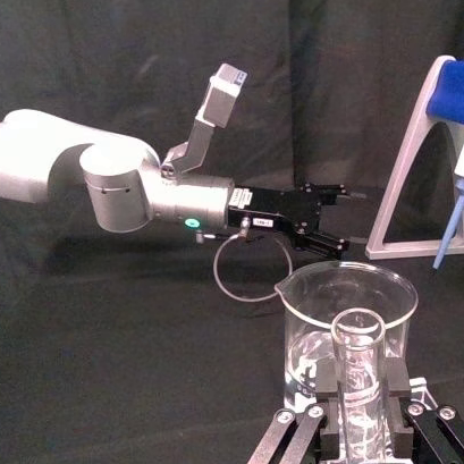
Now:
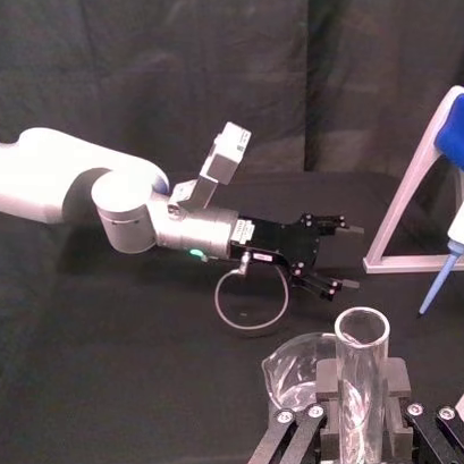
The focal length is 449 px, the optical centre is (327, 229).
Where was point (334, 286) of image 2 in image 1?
[341, 242]
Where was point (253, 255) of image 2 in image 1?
[253, 221]
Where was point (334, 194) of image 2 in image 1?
hidden
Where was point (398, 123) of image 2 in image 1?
[383, 134]
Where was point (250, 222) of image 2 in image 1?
[247, 190]
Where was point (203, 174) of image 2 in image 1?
[199, 118]
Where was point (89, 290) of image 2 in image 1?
[75, 287]
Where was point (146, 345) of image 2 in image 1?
[140, 329]
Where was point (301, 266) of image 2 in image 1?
[304, 225]
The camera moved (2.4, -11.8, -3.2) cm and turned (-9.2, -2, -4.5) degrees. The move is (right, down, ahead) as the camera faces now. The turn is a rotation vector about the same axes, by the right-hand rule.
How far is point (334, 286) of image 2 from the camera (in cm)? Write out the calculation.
In image 1: (341, 242)
Lens distortion: small
With the camera's turn undone = (341, 242) rotated by (9.2, 2, 4.5) degrees = (359, 171)
Parallax in y = 171 − 286 = -115 px
Pixels from centre = 171 − 229 = -58 px
Depth = (focal length × move down − pixels from centre × move ahead) ÷ parallax = (449 × (-11.8) − (-58) × (-3.2)) ÷ (-115) = (-5298.2 − 185.6) ÷ (-115) = -5483.8 ÷ (-115) = 47.7 cm
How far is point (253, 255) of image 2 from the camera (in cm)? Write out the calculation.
In image 1: (253, 221)
Lens distortion: small
With the camera's turn undone = (253, 221) rotated by (9.2, 2, 4.5) degrees = (272, 143)
Parallax in y = 143 − 255 = -112 px
Pixels from centre = 143 − 229 = -86 px
Depth = (focal length × move down − pixels from centre × move ahead) ÷ parallax = (449 × (-11.8) − (-86) × (-3.2)) ÷ (-112) = (-5298.2 − 275.2) ÷ (-112) = -5573.4 ÷ (-112) = 49.8 cm
